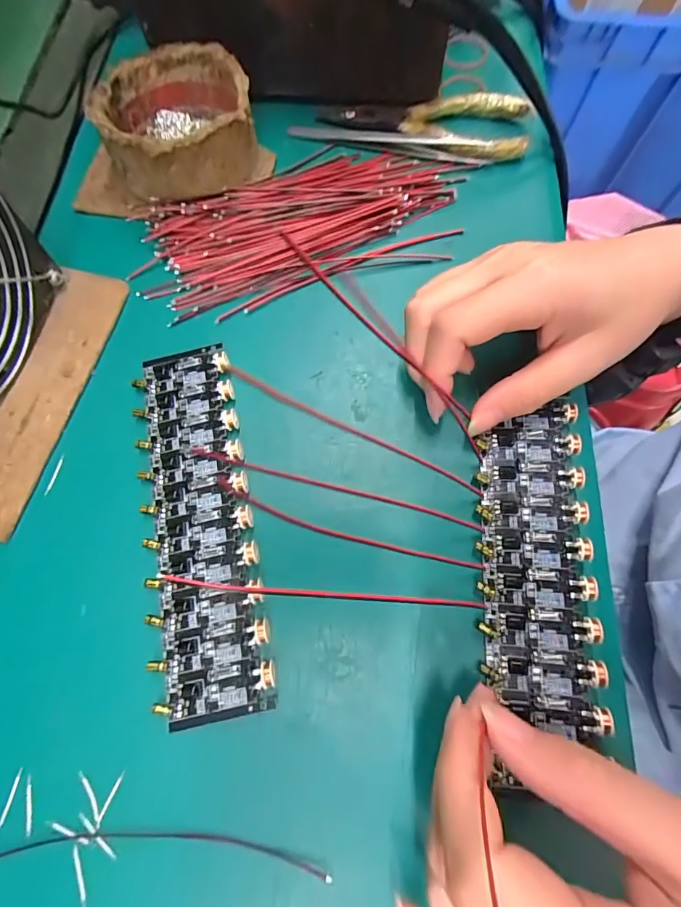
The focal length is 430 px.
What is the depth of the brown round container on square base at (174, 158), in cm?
24.4
